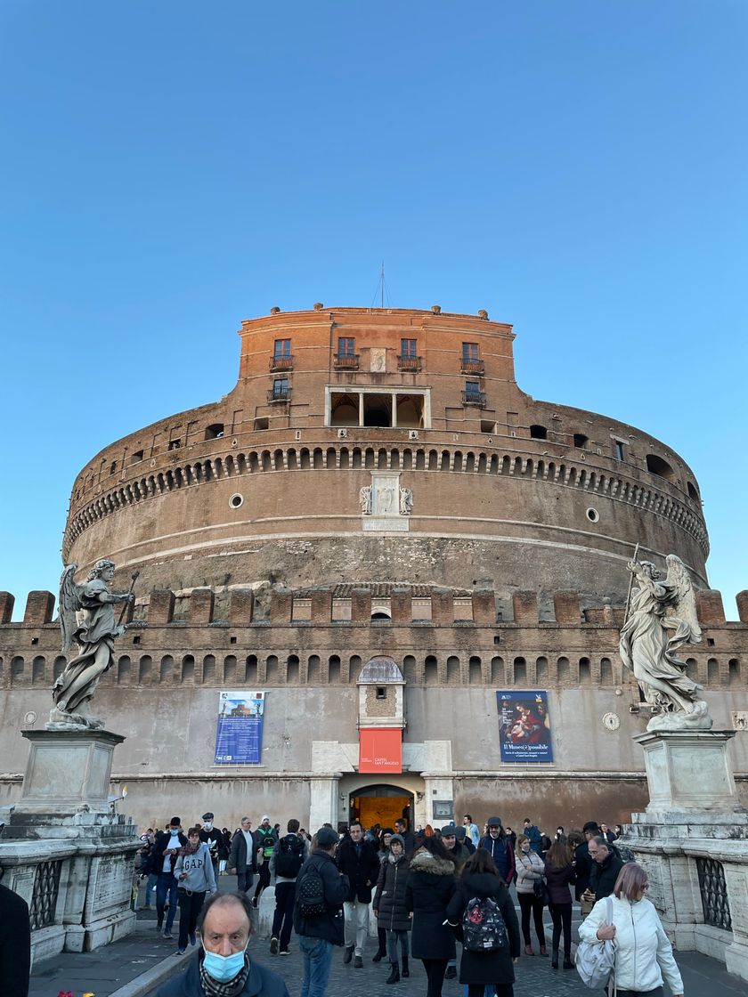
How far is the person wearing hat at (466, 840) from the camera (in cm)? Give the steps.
Edges: (456, 826), (472, 854)
Physical span ≈ 29.1 cm
Apparent span = √((472 − 456)² + (854 − 826)²) = 32 px
Focal length ≈ 800 px
Distance = focal length × physical span / apparent span = 800 × 29.1 / 32 = 727.5 cm
